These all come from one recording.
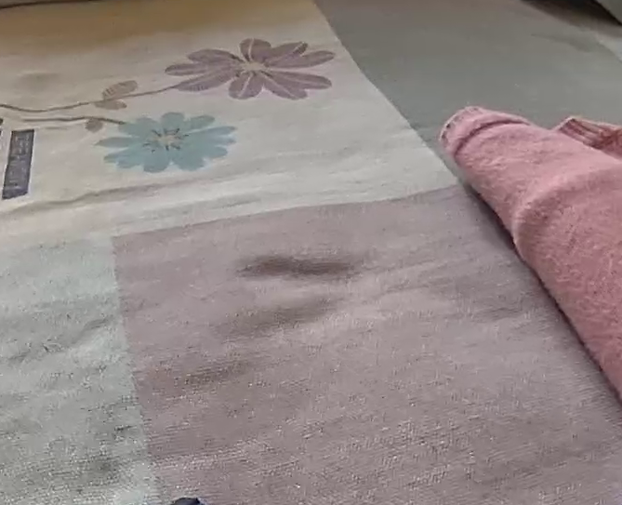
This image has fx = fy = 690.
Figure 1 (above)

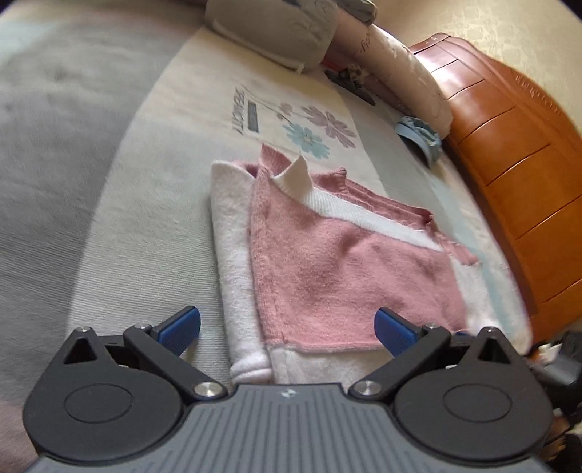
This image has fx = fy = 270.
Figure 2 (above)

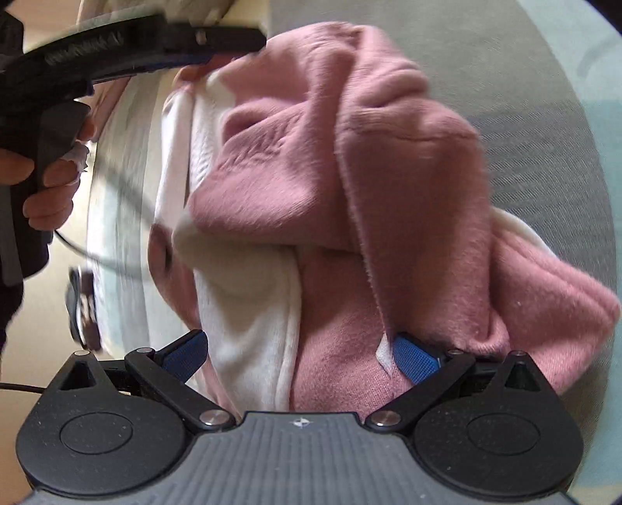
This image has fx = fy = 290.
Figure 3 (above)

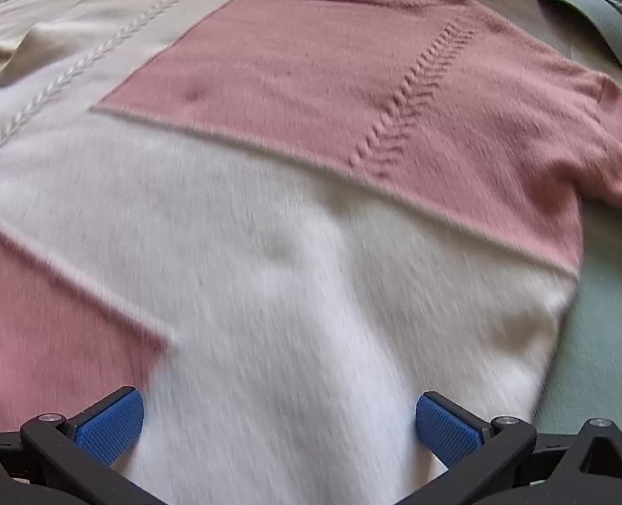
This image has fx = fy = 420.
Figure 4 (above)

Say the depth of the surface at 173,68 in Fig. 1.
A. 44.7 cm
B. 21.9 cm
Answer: A
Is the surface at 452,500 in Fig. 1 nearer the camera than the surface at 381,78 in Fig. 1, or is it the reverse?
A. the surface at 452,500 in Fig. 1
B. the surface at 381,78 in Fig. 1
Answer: A
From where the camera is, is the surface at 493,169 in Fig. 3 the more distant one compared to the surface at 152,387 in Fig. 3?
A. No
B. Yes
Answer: B
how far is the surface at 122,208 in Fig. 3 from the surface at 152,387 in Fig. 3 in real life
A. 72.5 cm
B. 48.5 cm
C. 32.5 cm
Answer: A
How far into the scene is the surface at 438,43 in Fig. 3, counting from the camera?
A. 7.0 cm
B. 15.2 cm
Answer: B
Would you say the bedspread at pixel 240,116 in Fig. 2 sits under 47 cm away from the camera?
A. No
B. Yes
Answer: B
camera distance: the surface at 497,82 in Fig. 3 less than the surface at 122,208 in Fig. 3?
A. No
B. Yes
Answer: B
